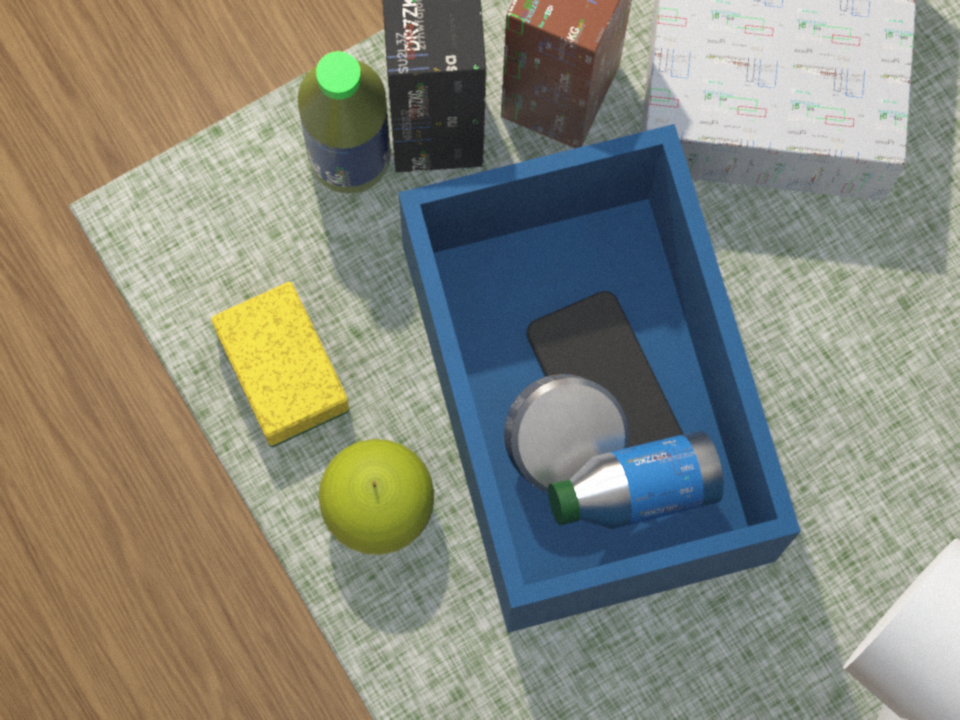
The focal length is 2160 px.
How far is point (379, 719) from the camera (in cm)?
152.8
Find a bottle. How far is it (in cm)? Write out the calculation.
Position in the image: (345, 123)
Opposite edges: (302, 127), (387, 117)
Span in pixels = √((387 - 302)² + (127 - 117)²) = 86 px
Physical span ≈ 6.0 cm
Distance = focal length · physical span / span in pixels = 2160 · 6.0 / 86 = 150.7 cm
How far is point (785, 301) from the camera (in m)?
1.61
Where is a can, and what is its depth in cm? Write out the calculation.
Position in the image: (562, 428)
Opposite edges: (508, 455), (613, 396)
Span in pixels = √((613 - 508)² + (455 - 396)²) = 120 px
Physical span ≈ 8.5 cm
Distance = focal length · physical span / span in pixels = 2160 · 8.5 / 120 = 153.0 cm
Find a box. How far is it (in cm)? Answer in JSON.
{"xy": [561, 63], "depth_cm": 149.9}
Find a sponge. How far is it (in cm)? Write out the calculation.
Position in the image: (281, 364)
Opposite edges: (250, 299), (311, 428)
Span in pixels = √((311 - 250)² + (428 - 299)²) = 143 px
Physical span ≈ 10.4 cm
Distance = focal length · physical span / span in pixels = 2160 · 10.4 / 143 = 157.1 cm
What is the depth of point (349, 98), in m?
1.50
